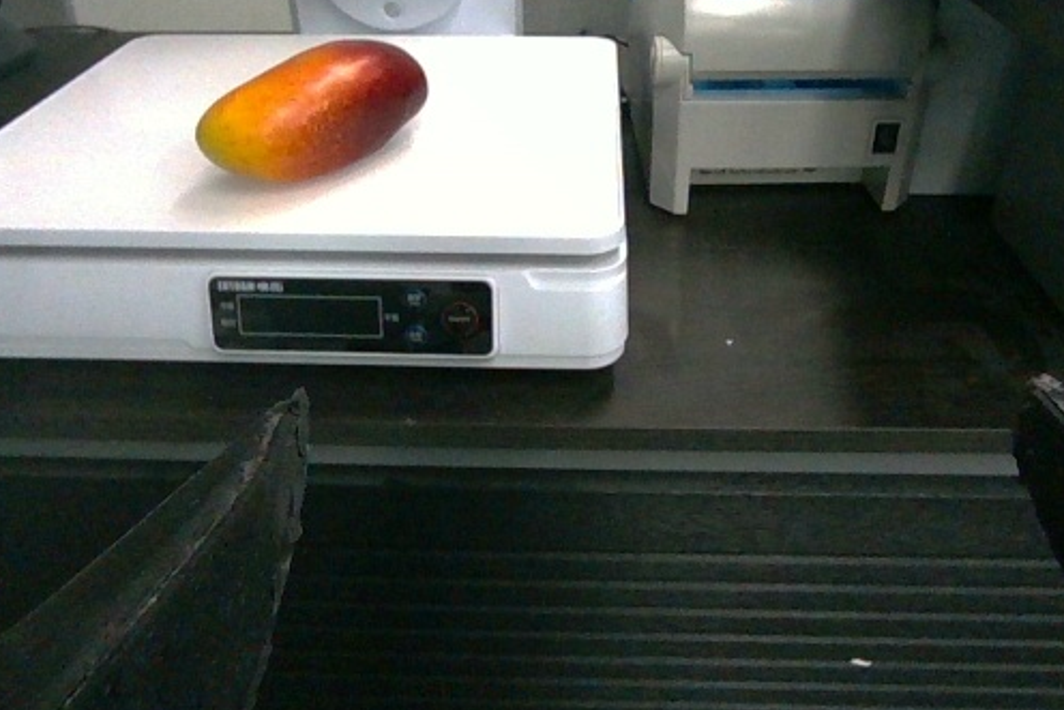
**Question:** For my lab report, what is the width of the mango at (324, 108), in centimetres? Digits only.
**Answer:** 5.7

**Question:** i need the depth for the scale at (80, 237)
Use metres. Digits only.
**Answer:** 0.389

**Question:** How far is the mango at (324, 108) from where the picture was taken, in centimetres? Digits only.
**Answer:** 40.7

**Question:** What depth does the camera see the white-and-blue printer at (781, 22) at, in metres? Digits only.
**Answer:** 0.511

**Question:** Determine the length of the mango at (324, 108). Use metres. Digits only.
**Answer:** 0.111

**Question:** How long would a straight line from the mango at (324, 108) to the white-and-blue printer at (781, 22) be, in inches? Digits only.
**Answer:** 10.6

